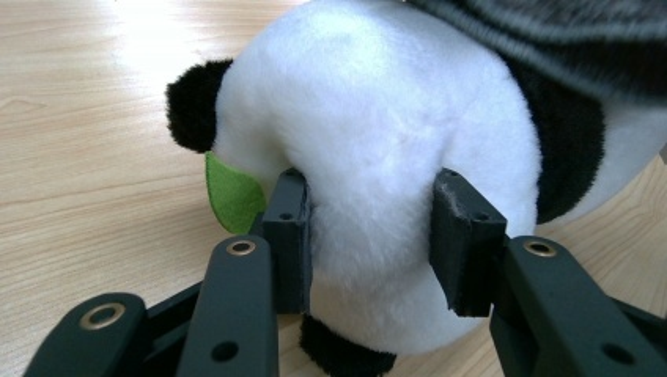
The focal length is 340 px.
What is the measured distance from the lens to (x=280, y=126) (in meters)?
0.106

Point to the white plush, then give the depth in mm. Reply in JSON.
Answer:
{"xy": [370, 101], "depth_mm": 100}

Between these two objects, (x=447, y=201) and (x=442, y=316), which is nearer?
(x=447, y=201)

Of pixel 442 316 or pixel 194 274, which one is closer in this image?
pixel 442 316

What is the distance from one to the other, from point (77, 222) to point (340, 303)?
0.121 metres

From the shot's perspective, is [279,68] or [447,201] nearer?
[447,201]

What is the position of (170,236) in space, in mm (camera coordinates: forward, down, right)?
(156, 22, -75)

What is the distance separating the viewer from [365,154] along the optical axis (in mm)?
102

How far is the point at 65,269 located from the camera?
0.134 m

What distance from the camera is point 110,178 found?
0.541 ft

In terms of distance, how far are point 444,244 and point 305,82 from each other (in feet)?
0.196

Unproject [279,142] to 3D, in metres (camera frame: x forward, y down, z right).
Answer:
(0.098, -0.013, -0.016)

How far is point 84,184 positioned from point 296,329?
0.392 feet

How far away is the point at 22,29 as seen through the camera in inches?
8.30

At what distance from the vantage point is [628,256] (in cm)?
24.2

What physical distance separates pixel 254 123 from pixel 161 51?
0.173 meters

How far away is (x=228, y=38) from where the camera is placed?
0.269 metres

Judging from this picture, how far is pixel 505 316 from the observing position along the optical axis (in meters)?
0.069
